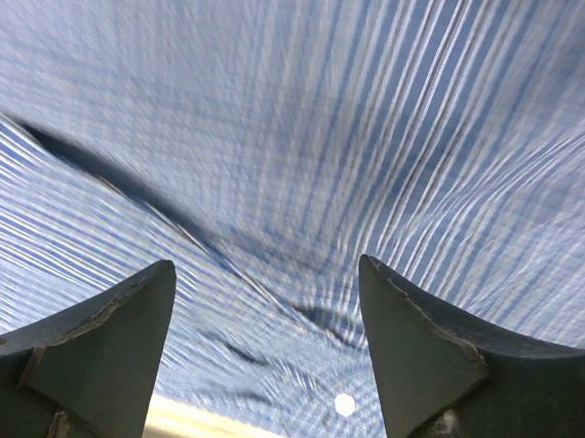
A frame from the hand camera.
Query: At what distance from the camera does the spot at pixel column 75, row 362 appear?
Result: roughly 3.0 inches
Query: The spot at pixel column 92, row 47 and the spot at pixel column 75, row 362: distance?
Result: roughly 5.6 inches
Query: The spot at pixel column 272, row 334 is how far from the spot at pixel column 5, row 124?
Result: roughly 7.4 inches
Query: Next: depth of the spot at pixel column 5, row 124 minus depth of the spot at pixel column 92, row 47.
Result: roughly 1.2 inches
